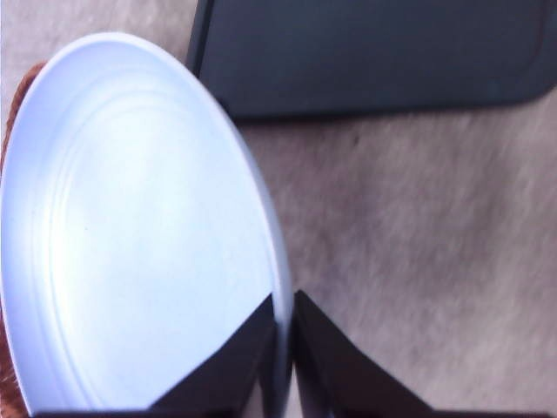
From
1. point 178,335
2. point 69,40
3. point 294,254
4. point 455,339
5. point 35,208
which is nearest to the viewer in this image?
point 178,335

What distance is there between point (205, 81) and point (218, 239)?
21.7cm

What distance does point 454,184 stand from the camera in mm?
202

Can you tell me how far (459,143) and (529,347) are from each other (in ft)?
0.331

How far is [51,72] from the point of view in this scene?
162 mm

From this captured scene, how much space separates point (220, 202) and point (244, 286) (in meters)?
0.031

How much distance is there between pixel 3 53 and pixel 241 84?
538 mm

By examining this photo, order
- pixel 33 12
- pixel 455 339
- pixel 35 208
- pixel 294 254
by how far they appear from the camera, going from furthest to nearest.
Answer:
pixel 33 12
pixel 294 254
pixel 35 208
pixel 455 339

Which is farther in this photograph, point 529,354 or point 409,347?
point 409,347

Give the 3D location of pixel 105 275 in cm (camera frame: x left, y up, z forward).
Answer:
(8.8, -3.3, 19.3)

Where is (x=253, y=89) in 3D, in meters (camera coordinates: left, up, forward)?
(0.024, 0.087, 0.290)

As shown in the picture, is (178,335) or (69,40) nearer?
(178,335)

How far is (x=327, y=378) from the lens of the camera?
0.074m

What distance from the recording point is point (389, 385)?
0.072 m

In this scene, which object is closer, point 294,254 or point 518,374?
point 518,374

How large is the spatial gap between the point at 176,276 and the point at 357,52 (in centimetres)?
17.4

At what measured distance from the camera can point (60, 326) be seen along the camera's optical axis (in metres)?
0.209

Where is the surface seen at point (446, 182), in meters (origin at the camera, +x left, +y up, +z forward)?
(-0.083, 0.013, 0.205)

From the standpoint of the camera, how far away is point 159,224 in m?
0.166

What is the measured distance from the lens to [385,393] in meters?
0.070

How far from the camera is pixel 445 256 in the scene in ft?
0.652

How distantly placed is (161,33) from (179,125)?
27.8cm

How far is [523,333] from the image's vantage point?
0.175m
